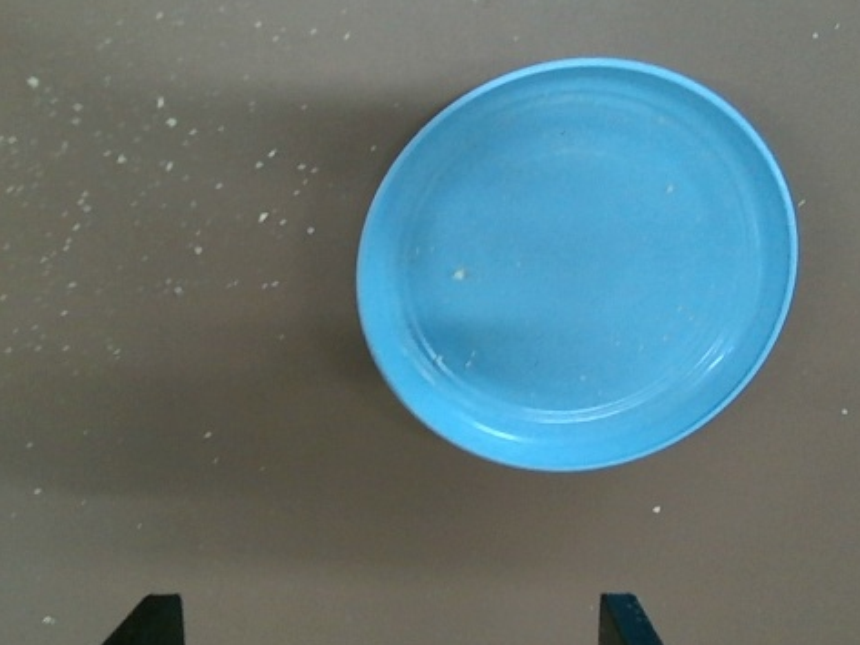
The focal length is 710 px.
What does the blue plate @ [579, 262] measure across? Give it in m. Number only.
0.195
